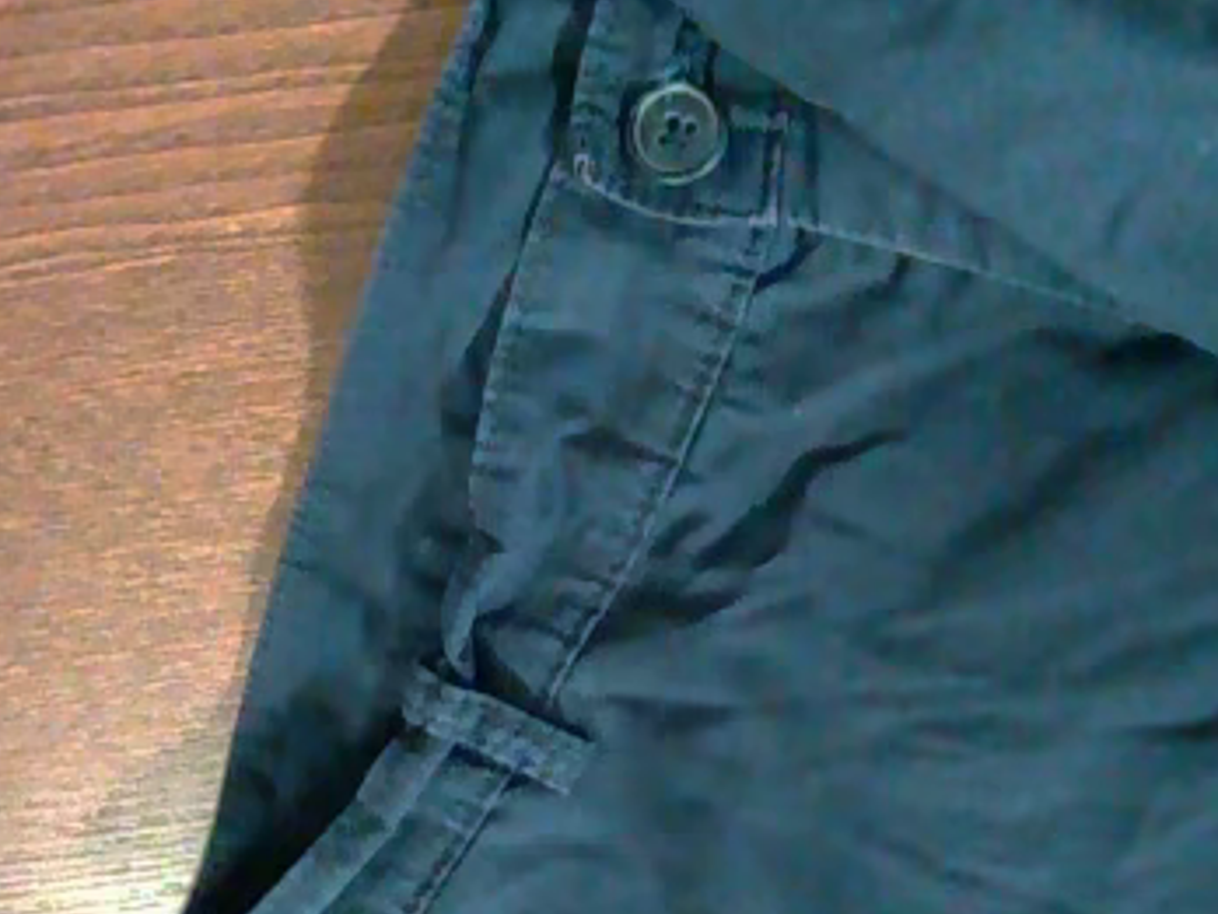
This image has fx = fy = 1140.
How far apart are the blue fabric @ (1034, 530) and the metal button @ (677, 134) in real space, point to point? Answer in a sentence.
The straight-line distance between the blue fabric @ (1034, 530) and the metal button @ (677, 134) is 9.9 cm.
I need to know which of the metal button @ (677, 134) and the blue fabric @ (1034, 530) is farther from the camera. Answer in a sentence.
When the metal button @ (677, 134) and the blue fabric @ (1034, 530) are compared by camera distance, the farther is the blue fabric.
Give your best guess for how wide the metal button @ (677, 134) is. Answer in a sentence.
The real-world width of the metal button @ (677, 134) is close to 1.5 cm.
